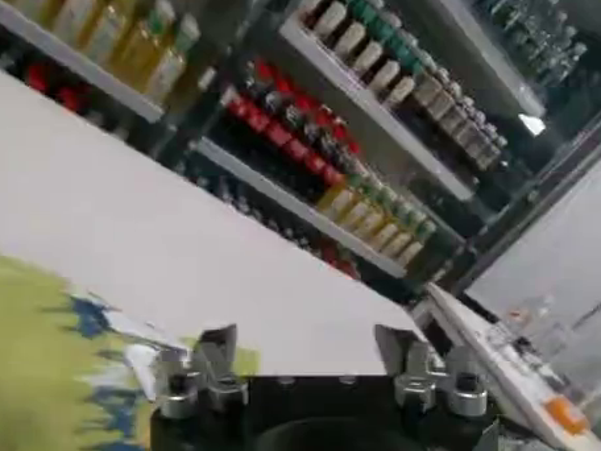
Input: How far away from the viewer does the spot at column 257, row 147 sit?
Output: 120.4 cm, roughly.
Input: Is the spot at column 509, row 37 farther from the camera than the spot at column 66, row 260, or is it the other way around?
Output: The spot at column 509, row 37, it's more distant.
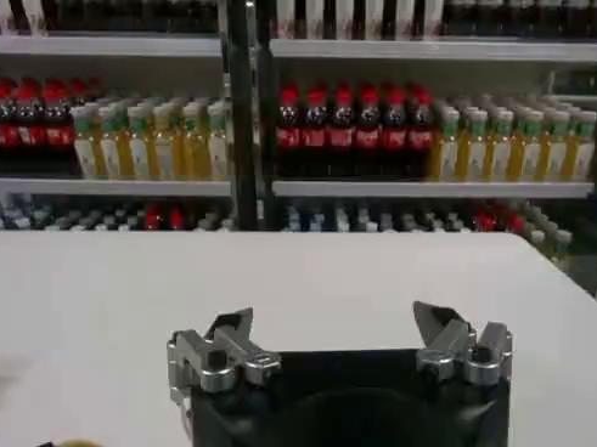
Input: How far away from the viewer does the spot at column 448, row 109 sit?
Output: 106.1 cm, roughly.
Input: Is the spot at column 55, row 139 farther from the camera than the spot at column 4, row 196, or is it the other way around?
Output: The spot at column 4, row 196, it's more distant.
